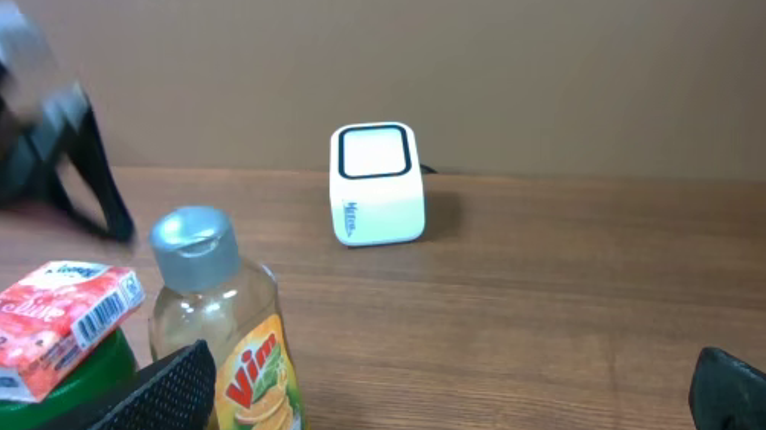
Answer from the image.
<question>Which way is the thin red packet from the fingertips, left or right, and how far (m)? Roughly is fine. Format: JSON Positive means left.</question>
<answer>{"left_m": 0.19}</answer>
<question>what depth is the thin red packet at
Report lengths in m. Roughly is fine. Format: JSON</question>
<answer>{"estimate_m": 0.23}</answer>
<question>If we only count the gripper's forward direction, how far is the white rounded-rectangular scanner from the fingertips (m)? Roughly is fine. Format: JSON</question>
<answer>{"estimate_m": 0.39}</answer>
